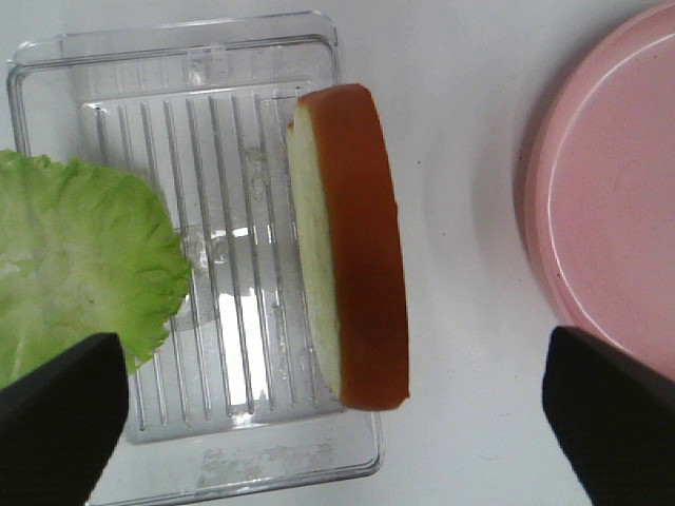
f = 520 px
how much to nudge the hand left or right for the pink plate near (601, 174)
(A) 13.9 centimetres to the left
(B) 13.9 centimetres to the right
(B)

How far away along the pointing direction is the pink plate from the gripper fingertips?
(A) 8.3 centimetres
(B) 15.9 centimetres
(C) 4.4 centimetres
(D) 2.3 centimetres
(B)

